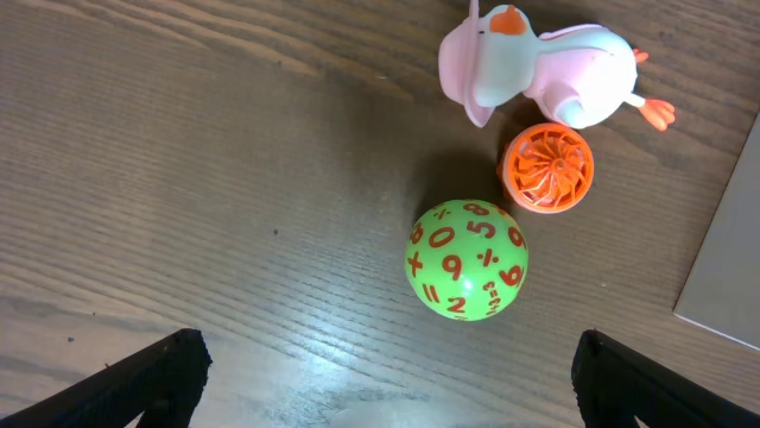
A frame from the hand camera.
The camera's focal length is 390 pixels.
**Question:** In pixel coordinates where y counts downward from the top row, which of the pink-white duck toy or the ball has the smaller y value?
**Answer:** the pink-white duck toy

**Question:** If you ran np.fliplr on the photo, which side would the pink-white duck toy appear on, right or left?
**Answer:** left

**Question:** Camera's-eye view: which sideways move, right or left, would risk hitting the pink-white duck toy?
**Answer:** right

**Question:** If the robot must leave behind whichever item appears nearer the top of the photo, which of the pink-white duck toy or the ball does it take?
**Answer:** the ball

